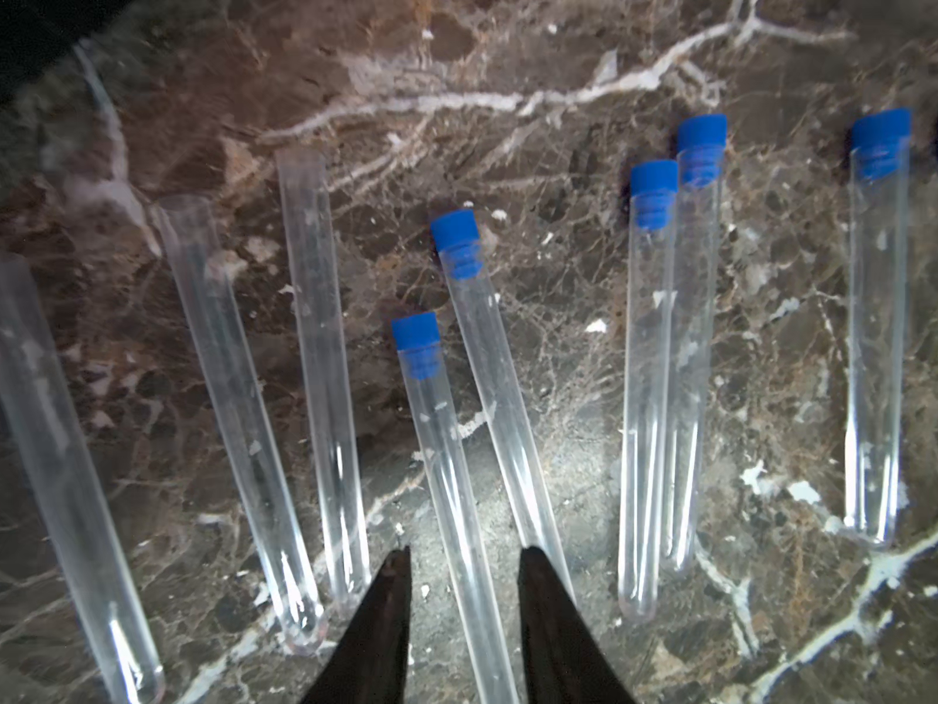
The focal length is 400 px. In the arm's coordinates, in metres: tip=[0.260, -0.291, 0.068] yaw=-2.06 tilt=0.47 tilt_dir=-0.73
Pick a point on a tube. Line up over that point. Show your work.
Tube: at (189, 233)
Going straight down, the gripper lands at: (443, 483)
Error right in the image ≈ -0.087 m
Error up in the image ≈ 0.085 m
Image right, in the arm's axes = (cos(yaw), sin(yaw)) = (cos(-2.06), sin(-2.06)) = (-0.470, -0.883)
Image up, in the arm's axes = (-sin(yaw), cos(yaw)) = (0.883, -0.470)
Move = error right × image right + error up × image up = -0.087 × (-0.470, -0.883) + 0.085 × (0.883, -0.470) = (0.116, 0.037) m
Goal = tip + move = (0.260, -0.291) + (0.116, 0.037) = (0.376, -0.254) m
Length of the move = √(0.116² + 0.037²) = 0.122 m
Lined up before moving (within 0.02 m)? 0.122 ≥ 0.02, so no
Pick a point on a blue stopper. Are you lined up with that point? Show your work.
Blue stopper: at (880, 130)
Going straight down, the gripper lands at: (443, 483)
Error right in the image ≈ 0.163 m
Error up in the image ≈ 0.122 m
Image right, in the arm's axes = (cos(yaw), sin(yaw)) = (cos(-2.06), sin(-2.06)) = (-0.470, -0.883)
Image up, in the arm's axes = (-sin(yaw), cos(yaw)) = (0.883, -0.470)
Move = error right × image right + error up × image up = 0.163 × (-0.470, -0.883) + 0.122 × (0.883, -0.470) = (0.031, -0.201) m
Goal = tip + move = (0.260, -0.291) + (0.031, -0.201) = (0.291, -0.492) m
Length of the move = √(0.031² + (-0.201)²) = 0.203 m
Lined up (within 0.02 m)? 0.203 ≥ 0.02, so no
